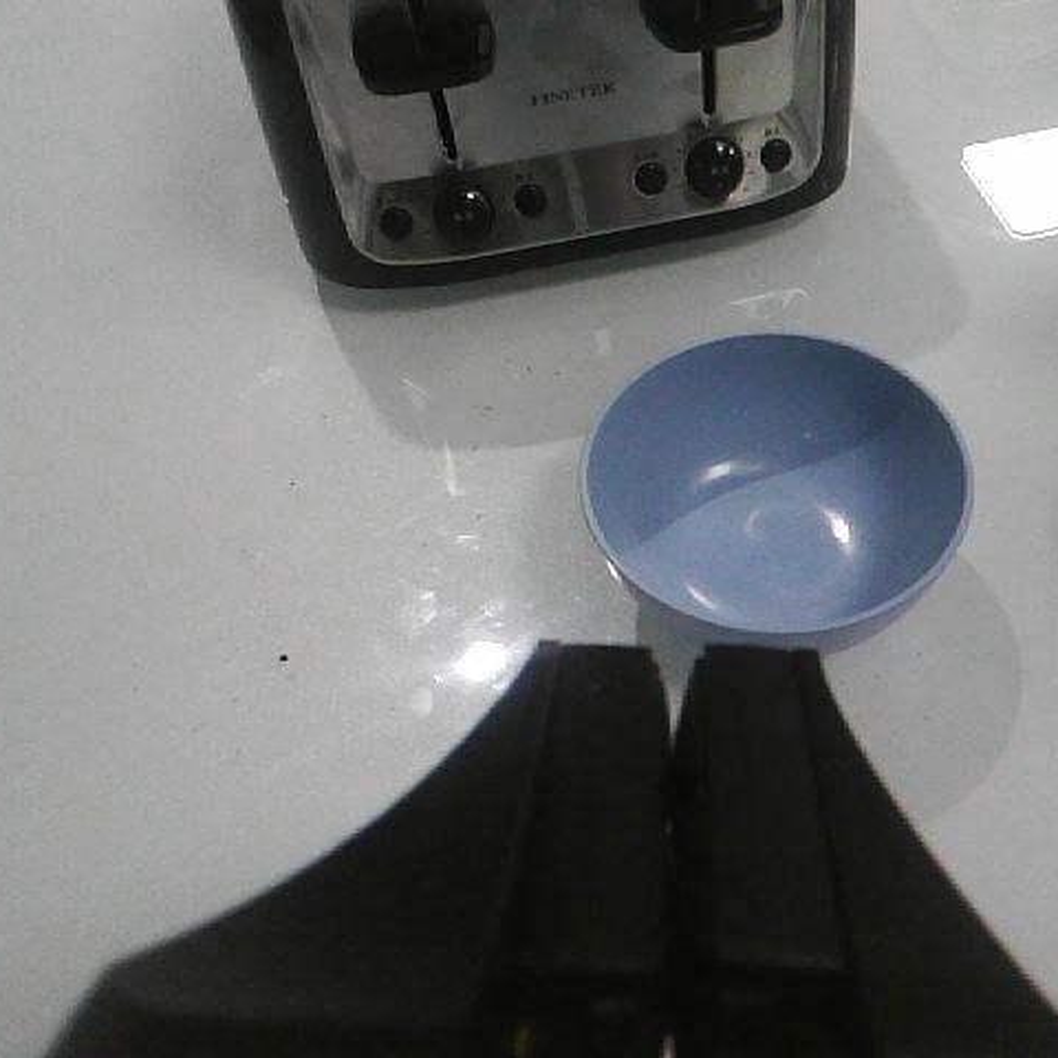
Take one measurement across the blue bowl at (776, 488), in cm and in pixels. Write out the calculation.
Physical size ≈ 13.3 cm
Edge pixels: (585, 489), (970, 489)
Apparent size = 970 - 585 = 385 px
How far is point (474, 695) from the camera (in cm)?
38.5
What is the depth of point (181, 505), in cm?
44.3
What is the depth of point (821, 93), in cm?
48.2
